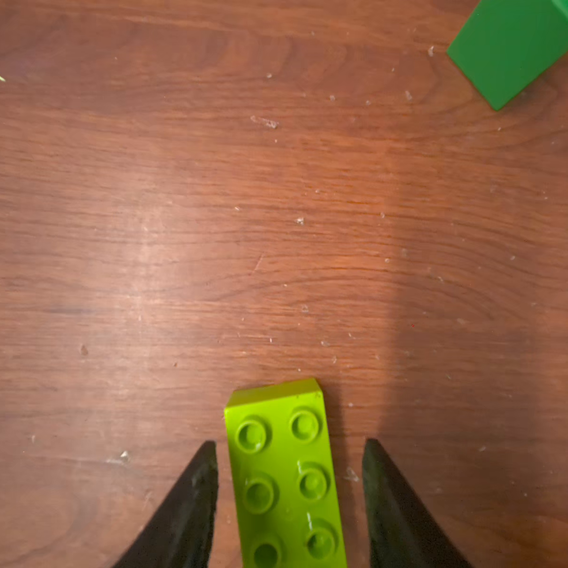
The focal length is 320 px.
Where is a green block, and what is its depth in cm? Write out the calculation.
Position in the image: (284, 486)
Edges: (233, 485), (333, 472)
Size in pixels = √((333 − 233)² + (485 − 472)²) = 101 px
Real size ≈ 2.9 cm
Distance = focal length × real size ÷ size in pixels = 320 × 2.9 ÷ 101 = 9.2 cm
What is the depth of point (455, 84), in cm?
12.5
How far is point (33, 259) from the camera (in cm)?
11.4
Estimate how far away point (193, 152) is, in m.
0.119
